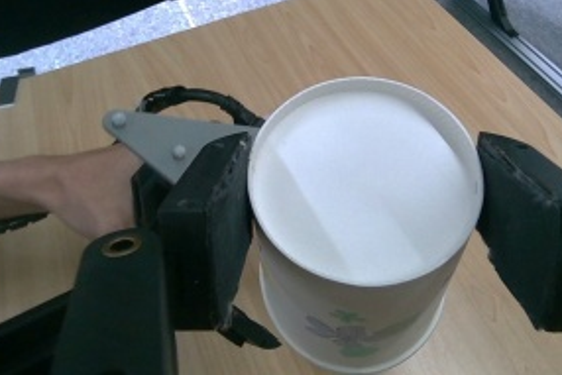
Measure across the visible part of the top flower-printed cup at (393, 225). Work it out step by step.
True size ≈ 4.3 cm
Edges: (258, 225), (474, 225)
Size in the image = 474 - 258 = 216 px
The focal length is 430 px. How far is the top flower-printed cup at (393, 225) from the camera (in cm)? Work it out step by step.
Distance = focal length * true size / size in the image = 430 * 4.3 / 216 = 8.6 cm
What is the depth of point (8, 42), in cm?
117.7
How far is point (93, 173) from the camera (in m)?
0.264
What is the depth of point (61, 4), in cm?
116.9
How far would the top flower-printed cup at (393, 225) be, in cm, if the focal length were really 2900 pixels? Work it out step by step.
Distance = focal length * true size / size in the image = 2900 * 4.3 / 216 = 57.7 cm
